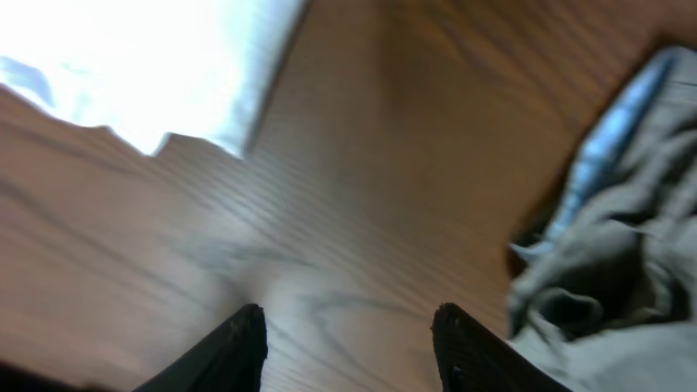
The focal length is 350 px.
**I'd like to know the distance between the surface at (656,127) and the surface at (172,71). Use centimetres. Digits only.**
33.9

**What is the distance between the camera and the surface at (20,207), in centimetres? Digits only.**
25.4

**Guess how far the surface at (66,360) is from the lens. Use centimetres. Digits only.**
29.1

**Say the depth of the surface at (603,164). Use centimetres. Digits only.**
26.5

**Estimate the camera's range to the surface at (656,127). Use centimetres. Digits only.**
26.0

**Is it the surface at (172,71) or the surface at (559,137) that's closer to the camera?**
surface at (172,71)

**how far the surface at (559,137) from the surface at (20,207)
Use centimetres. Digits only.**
39.8

